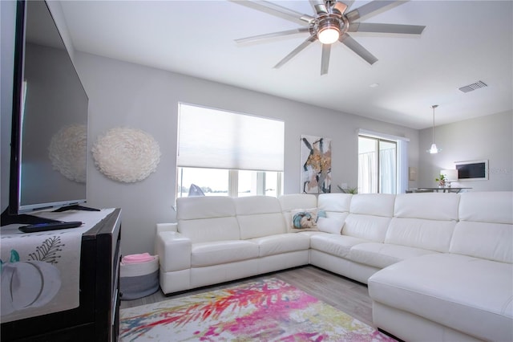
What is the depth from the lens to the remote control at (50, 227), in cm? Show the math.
Opposite edges: (19, 230), (82, 223)
Physical span across the view ~ 22.3 cm
Span in pixels = sqrt((82 - 19)**2 + (230 - 223)**2) = 63 px
Focal length ~ 240 px
Depth = focal length * physical span / span in pixels = 240 * 22.3 / 63 = 85.0 cm
